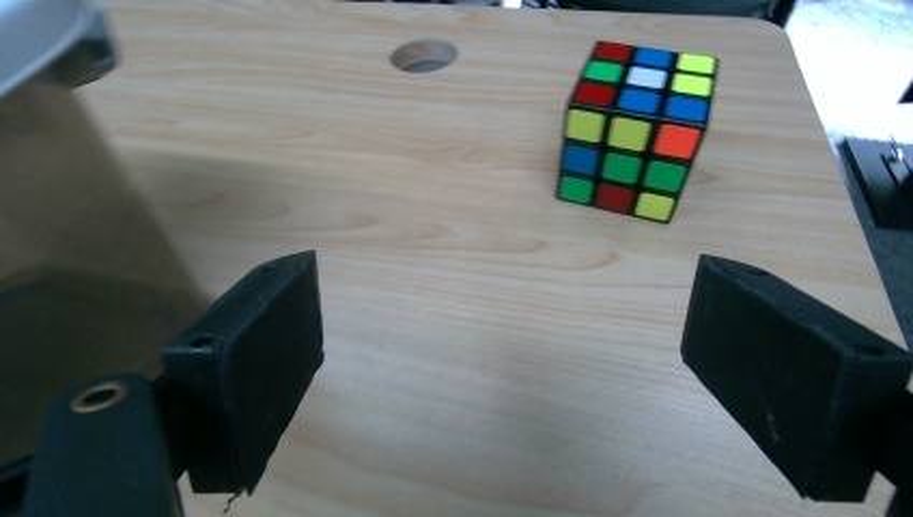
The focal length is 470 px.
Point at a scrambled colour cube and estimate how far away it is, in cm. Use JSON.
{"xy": [638, 104], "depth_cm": 19.0}
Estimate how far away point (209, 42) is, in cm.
38.0
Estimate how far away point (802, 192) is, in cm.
22.9
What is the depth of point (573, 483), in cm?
15.4
